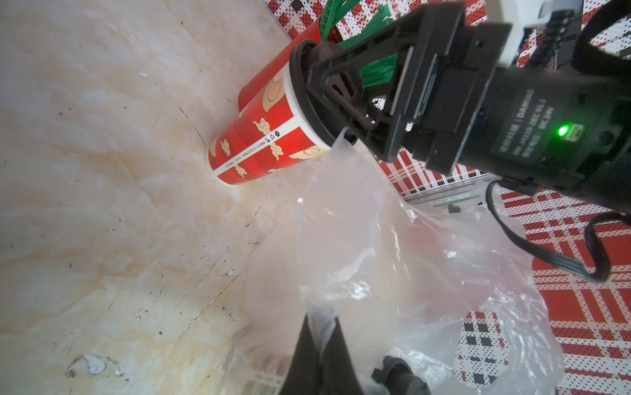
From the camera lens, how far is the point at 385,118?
0.114 metres

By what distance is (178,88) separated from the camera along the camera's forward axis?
0.860ft

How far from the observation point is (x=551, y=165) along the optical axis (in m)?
0.106

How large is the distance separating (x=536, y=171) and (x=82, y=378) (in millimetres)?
310

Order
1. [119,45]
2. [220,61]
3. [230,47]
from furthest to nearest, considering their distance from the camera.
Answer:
[230,47] → [220,61] → [119,45]

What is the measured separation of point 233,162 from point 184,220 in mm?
77

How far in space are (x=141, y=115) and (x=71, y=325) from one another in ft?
0.575

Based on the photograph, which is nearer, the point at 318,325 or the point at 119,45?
the point at 318,325

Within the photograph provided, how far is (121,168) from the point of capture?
0.662ft

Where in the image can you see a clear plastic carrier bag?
(393,256)

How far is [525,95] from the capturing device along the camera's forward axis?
0.350 feet

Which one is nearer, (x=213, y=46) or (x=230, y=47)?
(x=213, y=46)

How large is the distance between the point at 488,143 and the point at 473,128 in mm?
11

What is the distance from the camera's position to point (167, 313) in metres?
0.203

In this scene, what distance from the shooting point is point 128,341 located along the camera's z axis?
17.9cm

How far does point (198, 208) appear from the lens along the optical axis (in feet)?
0.806

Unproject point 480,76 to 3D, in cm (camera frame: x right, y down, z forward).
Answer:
(7.1, -4.9, 9.7)

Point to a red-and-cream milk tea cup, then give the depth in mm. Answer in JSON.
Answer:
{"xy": [260, 143], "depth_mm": 208}

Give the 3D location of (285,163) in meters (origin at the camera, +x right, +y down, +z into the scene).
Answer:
(-0.034, -0.029, 0.222)
